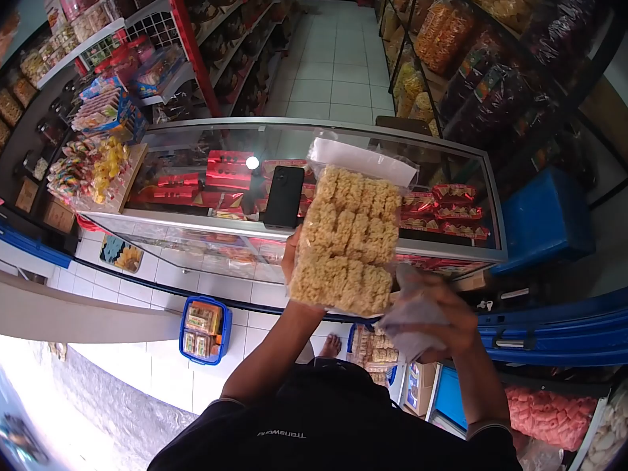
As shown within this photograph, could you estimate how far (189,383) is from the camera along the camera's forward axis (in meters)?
1.438

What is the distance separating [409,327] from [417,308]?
0.025m

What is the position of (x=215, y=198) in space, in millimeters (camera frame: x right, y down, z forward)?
(-262, -100, 612)

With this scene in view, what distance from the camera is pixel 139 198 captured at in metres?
0.640

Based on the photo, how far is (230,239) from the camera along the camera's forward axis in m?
0.778

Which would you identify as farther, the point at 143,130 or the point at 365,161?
the point at 143,130

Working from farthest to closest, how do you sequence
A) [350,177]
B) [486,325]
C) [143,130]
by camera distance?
[143,130], [486,325], [350,177]

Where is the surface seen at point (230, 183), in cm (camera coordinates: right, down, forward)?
(-22.7, -14.1, 62.9)

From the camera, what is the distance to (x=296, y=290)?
0.306 metres

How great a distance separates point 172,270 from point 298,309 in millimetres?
1634

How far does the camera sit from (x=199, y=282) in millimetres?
1629

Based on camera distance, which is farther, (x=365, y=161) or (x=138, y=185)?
(x=138, y=185)

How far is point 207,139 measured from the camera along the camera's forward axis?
112.8 centimetres

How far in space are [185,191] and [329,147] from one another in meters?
0.440

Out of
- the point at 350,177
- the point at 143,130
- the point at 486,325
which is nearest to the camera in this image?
the point at 350,177

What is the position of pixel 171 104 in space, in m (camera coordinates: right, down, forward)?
(-0.644, -0.593, 0.849)

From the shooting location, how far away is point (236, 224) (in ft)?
1.889

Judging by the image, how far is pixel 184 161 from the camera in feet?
3.934

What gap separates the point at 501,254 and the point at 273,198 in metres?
0.642

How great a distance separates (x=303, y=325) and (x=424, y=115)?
1684mm

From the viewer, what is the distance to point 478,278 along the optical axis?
2.315 feet

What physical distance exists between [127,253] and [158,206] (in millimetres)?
1653
